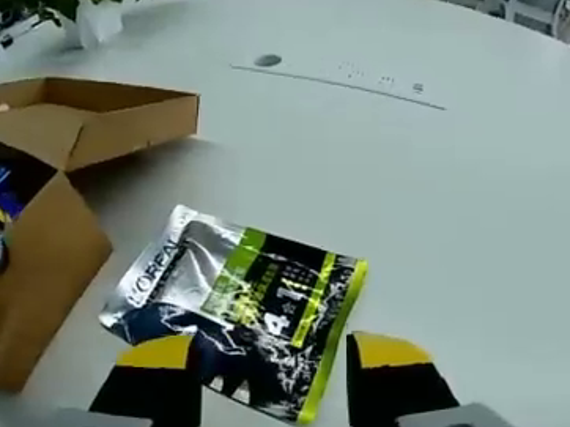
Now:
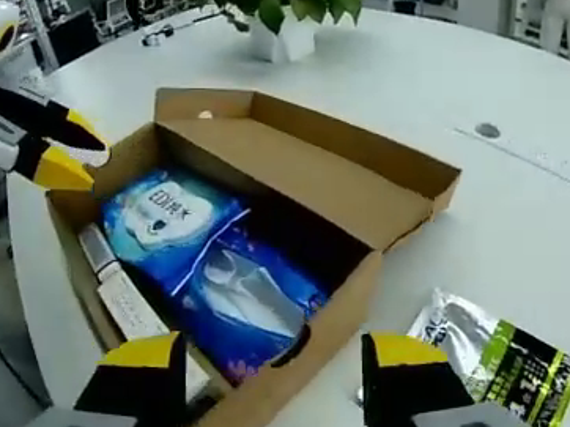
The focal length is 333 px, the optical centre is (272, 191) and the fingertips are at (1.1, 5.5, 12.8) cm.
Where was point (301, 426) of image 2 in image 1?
[62, 353]
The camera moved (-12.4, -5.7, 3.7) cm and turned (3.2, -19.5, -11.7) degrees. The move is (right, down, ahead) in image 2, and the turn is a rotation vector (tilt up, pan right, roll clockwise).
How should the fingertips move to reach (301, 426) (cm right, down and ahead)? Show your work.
Match in image 1: (62, 353)
Lens distortion: too large to triangulate
Depth by eye ~ 18.7 cm
Right of the camera ~ 2.0 cm
Down from the camera ~ 16.2 cm
From the fingertips = (right, down, depth) - fingertips = (2.0, 16.2, 18.7) - (1.1, 5.5, 12.8) = (0.9, 10.7, 5.9) cm
Between the fingers? no
